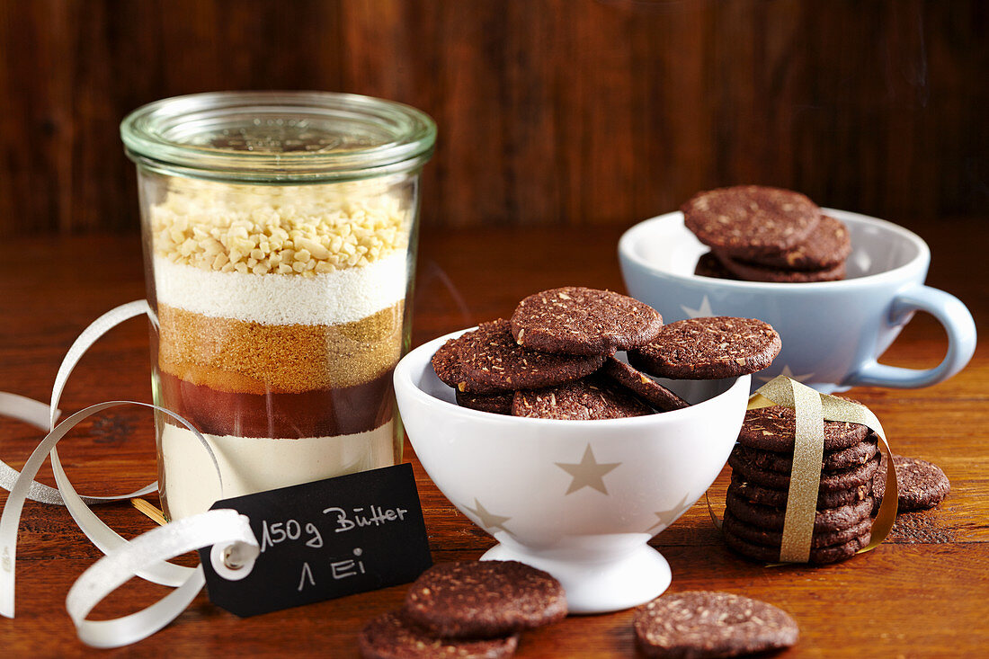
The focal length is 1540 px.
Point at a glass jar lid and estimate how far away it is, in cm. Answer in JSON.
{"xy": [278, 136], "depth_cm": 57.1}
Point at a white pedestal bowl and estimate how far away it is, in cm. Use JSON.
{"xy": [573, 478], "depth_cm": 48.1}
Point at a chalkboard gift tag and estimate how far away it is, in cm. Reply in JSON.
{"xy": [325, 540], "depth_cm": 52.1}
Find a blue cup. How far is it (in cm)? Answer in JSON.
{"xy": [811, 310], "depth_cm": 61.7}
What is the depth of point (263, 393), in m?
0.53
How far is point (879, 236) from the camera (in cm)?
69.3
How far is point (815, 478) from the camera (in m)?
0.52
